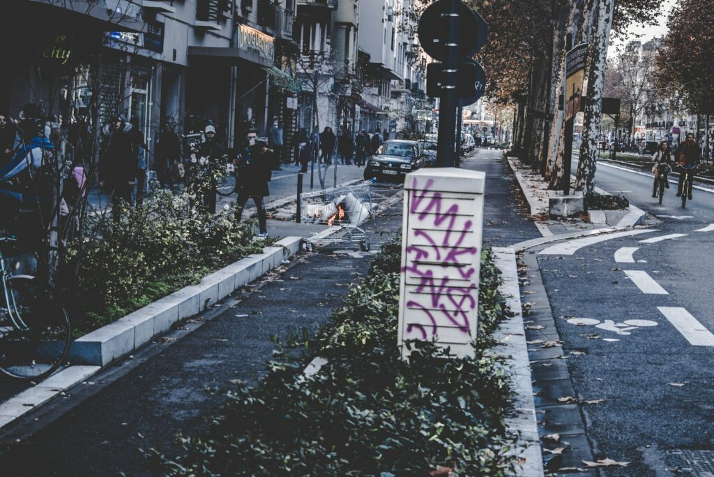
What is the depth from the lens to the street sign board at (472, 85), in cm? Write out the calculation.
Opposite edges: (469, 59), (469, 105)
Actual size across the view ≈ 35.9 cm
Size in pixels = 105 - 59 = 46 px
Focal length ≈ 990 px
Distance = focal length × actual size / size in pixels = 990 × 35.9 / 46 = 772.6 cm
